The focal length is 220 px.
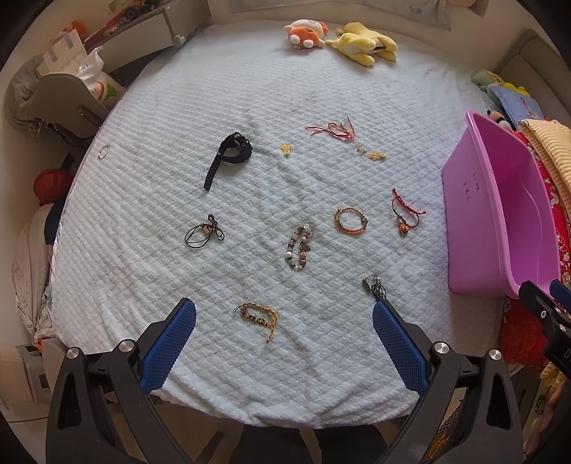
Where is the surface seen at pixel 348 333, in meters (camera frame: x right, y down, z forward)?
(0.106, 0.170, 0.331)

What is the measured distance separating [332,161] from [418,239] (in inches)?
9.22

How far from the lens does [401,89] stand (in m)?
0.528

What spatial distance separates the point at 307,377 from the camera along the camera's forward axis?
1.007 feet

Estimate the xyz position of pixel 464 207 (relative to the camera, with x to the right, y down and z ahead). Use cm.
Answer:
(33.6, -4.9, 31.3)

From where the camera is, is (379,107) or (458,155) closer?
(458,155)

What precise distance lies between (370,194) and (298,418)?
17.25 inches

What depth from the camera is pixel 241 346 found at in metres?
0.327

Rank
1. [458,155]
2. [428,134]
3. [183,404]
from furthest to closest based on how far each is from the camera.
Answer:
[428,134] → [458,155] → [183,404]

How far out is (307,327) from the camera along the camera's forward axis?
13.23 inches

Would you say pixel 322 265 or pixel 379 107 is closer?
pixel 322 265

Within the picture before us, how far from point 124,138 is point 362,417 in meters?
0.906

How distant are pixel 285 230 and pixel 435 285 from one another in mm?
312

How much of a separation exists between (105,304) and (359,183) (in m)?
0.604

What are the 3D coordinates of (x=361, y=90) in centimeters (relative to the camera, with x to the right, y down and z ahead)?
(21.8, -41.0, 51.4)

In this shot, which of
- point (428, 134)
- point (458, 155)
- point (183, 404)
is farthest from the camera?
point (428, 134)

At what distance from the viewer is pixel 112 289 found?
1.180 ft

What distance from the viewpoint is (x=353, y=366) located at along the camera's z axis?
311 millimetres

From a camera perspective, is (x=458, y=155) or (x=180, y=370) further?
(x=458, y=155)

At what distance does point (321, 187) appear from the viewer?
415 mm

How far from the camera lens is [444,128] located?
18.72 inches

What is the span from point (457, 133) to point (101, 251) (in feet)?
3.359

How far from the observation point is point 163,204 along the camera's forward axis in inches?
16.33
